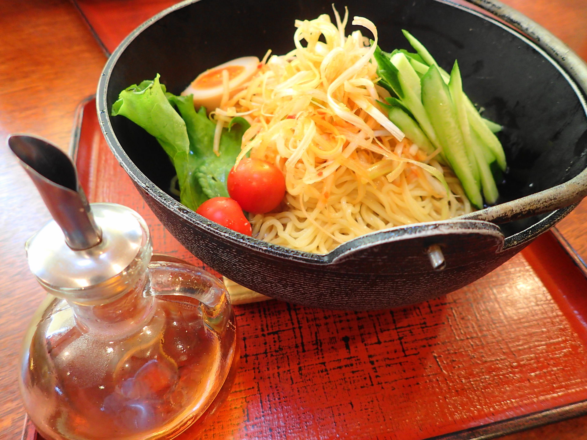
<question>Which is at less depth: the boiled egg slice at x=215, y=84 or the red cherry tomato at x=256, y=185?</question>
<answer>The red cherry tomato.</answer>
